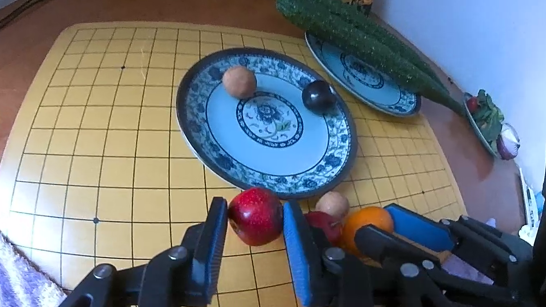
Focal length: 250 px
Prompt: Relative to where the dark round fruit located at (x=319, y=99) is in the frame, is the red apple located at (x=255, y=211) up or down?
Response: down

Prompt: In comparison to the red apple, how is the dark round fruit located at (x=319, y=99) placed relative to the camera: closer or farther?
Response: farther

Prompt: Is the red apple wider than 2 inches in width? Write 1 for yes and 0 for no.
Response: 0

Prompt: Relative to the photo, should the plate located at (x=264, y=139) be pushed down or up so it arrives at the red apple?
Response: down

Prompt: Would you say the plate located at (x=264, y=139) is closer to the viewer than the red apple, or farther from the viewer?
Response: farther

